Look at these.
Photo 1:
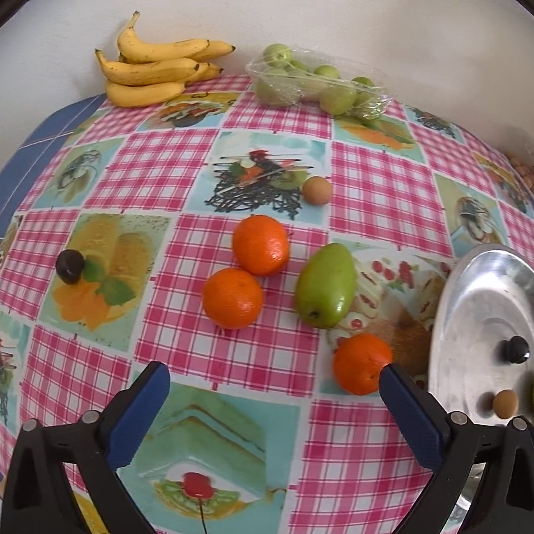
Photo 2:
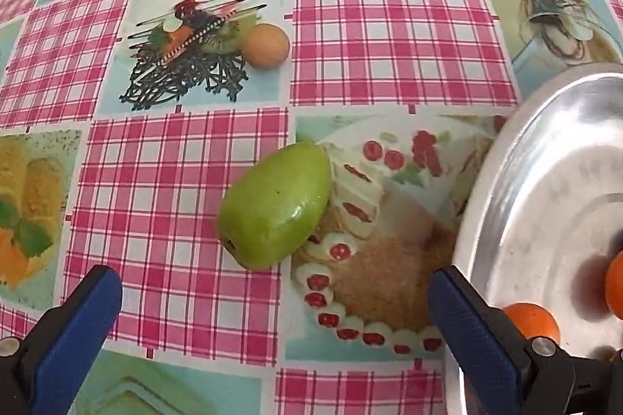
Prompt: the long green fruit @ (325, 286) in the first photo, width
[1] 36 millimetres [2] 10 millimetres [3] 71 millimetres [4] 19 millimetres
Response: 1

